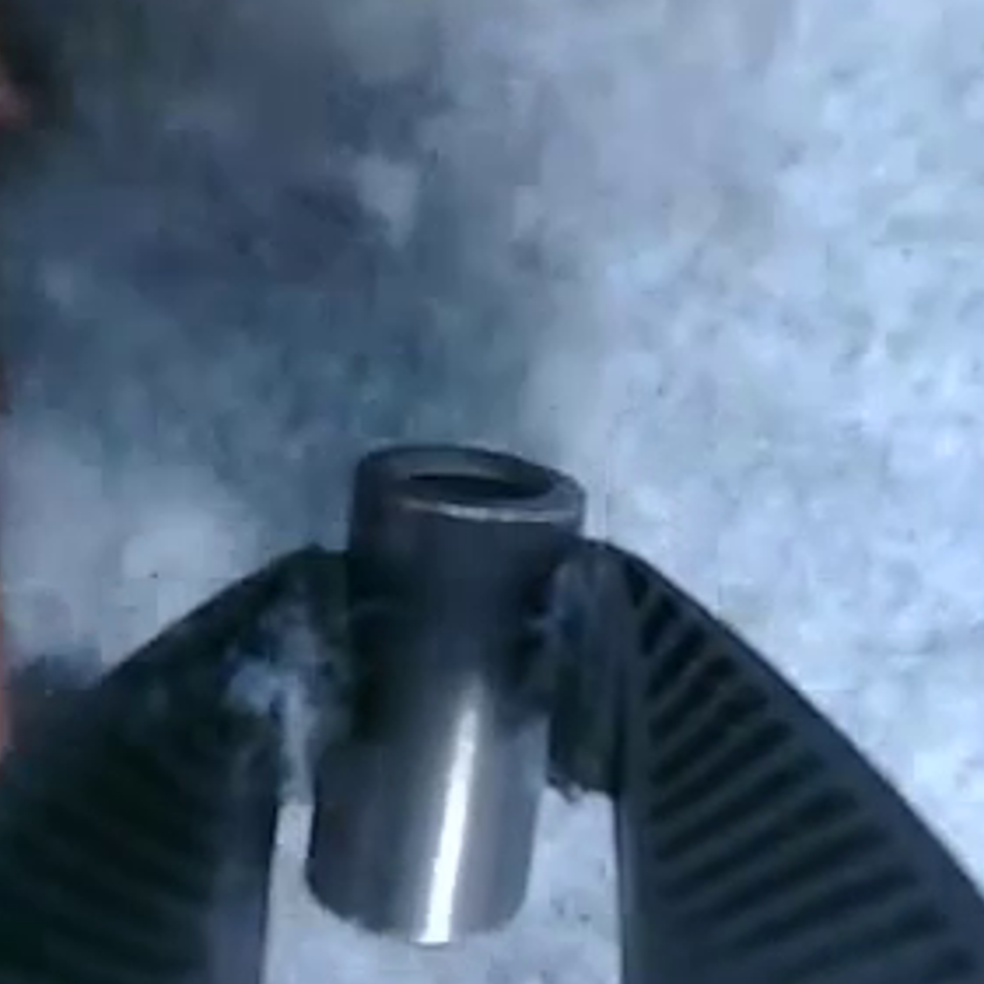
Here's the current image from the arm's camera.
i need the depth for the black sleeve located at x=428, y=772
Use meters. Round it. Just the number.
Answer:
0.11
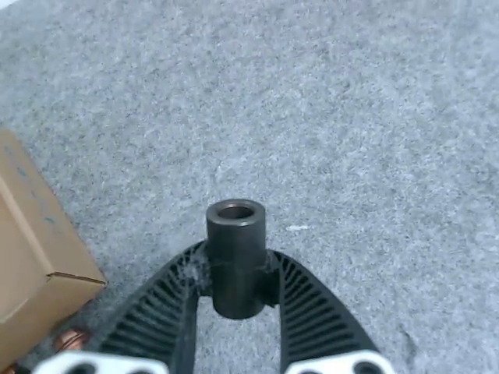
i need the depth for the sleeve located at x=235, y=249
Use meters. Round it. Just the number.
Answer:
0.11
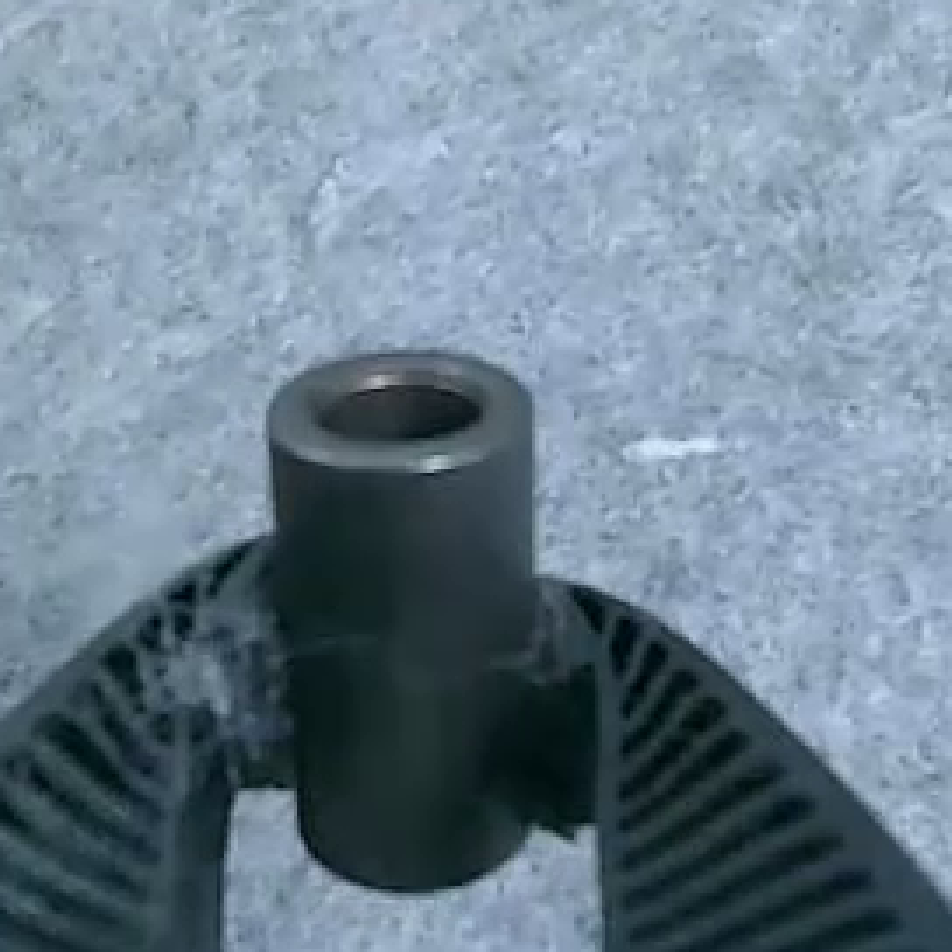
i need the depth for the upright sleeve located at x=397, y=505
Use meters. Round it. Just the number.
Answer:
0.11
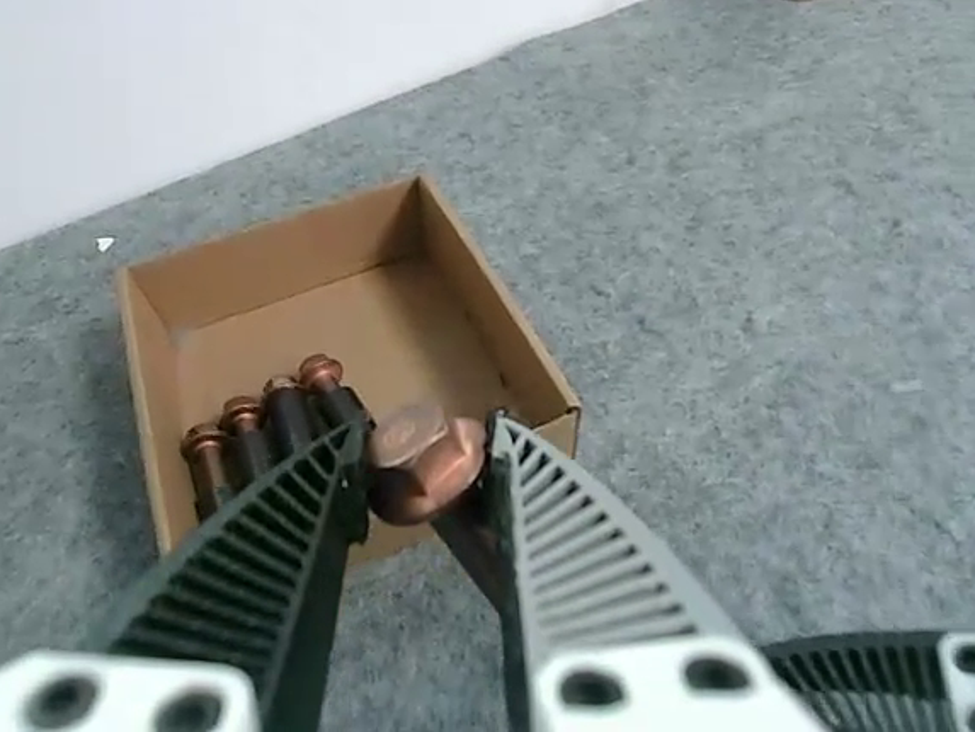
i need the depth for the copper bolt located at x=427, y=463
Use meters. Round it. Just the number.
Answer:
0.12
